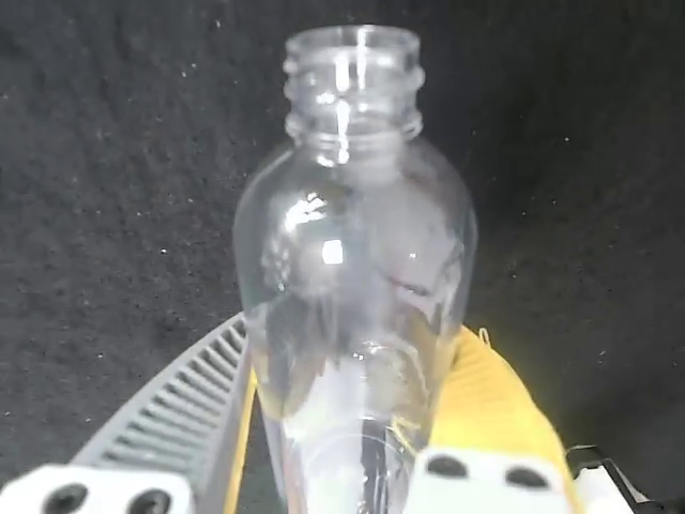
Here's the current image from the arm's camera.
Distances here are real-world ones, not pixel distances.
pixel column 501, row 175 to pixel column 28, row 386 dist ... 16.8 cm.
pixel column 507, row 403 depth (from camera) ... 9.5 cm.
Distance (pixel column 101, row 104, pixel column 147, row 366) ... 8.7 cm.
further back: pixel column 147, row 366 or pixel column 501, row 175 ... Pixel column 147, row 366.
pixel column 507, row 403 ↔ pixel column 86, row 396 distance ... 14.3 cm.
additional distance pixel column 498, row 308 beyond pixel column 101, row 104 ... 3.8 cm.
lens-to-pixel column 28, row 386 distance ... 16.6 cm.
